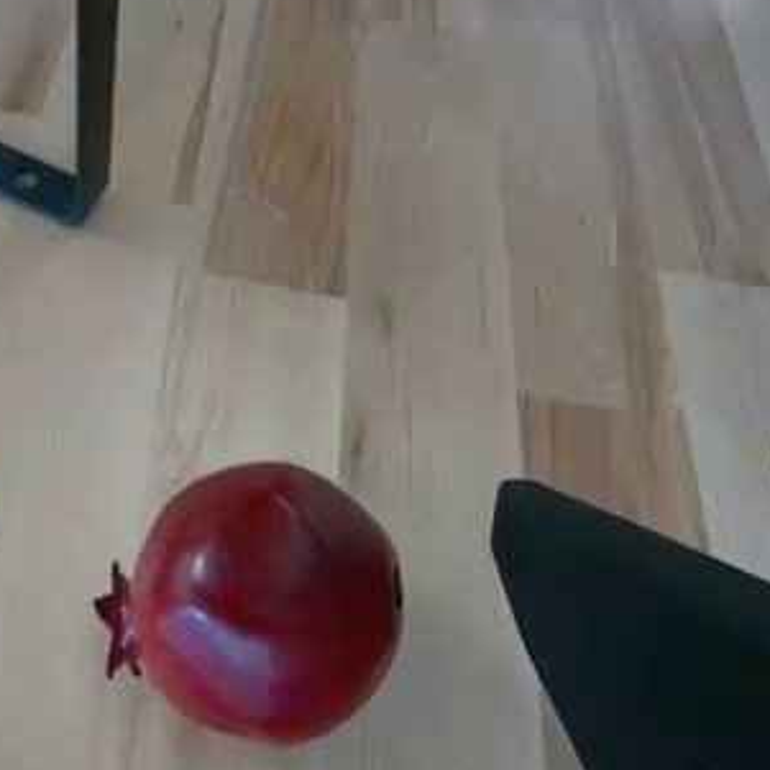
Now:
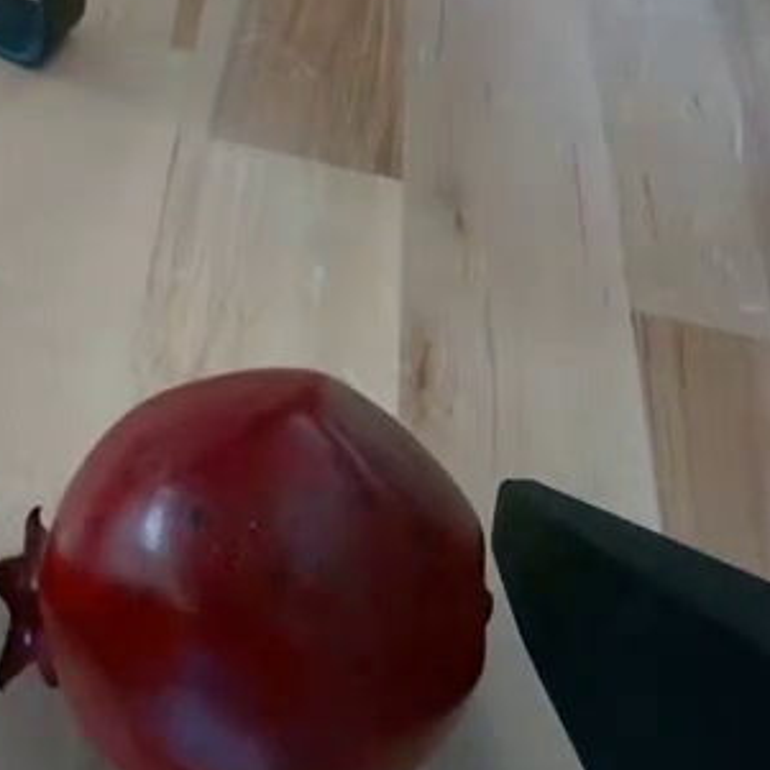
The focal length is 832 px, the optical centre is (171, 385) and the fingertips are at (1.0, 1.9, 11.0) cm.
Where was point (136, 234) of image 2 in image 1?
[150, 353]
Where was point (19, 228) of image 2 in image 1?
[67, 353]
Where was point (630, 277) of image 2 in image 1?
[518, 365]
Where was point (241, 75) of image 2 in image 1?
[226, 221]
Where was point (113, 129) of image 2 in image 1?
[131, 271]
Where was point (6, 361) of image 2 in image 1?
[62, 454]
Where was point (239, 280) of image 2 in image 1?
[225, 383]
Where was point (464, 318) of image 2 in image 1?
[390, 404]
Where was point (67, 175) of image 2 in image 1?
[100, 310]
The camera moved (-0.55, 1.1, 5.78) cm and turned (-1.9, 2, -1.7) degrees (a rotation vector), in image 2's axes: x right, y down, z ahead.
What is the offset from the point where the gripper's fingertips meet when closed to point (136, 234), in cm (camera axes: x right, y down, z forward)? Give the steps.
In image 1: (150, 353)
Lens distortion: small
Without the rotation = (150, 353) rotated by (1.9, -2, 1.7) degrees = (122, 324)
Disparity in y = 324 - 234 = 90 px
Pixels from centre = 324 - 385 = -61 px
Depth = (focal length * move down - pixels from centre * move ahead) / disparity = (832 * 1.1 - (-61) * 5.78) / 90 = (915.2 - (-352.58)) / 90 = 1267.78 / 90 = 14.1 cm
Right of the camera = (x - centre x) * depth / focal length = (136 - 171) * 14.1 / 832 = -0.6 cm
Down from the camera = (y - centre y) * depth / focal length = (234 - 385) * 14.1 / 832 = -2.6 cm
Offset = (right, down, depth) - fingertips = (-0.6, -2.6, 14.1) - (1.0, 1.9, 11.0) = (-1.6, -4.5, 3.1) cm
Between the fingers? no
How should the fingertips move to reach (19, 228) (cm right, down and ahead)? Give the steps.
In image 1: (67, 353)
Lens distortion: small
Without the rotation = (67, 353) rotated by (1.9, -2, 1.7) degrees = (39, 322)
Disparity in y = 322 - 228 = 94 px
Pixels from centre = 322 - 385 = -63 px
Depth = (focal length * move down - pixels from centre * move ahead) / disparity = (832 * 1.1 - (-63) * 5.78) / 94 = (915.2 - (-364.14)) / 94 = 1279.34 / 94 = 13.6 cm
Right of the camera = (x - centre x) * depth / focal length = (19 - 171) * 13.6 / 832 = -2.5 cm
Down from the camera = (y - centre y) * depth / focal length = (228 - 385) * 13.6 / 832 = -2.6 cm
Offset = (right, down, depth) - fingertips = (-2.5, -2.6, 13.6) - (1.0, 1.9, 11.0) = (-3.5, -4.5, 2.6) cm
Between the fingers? no
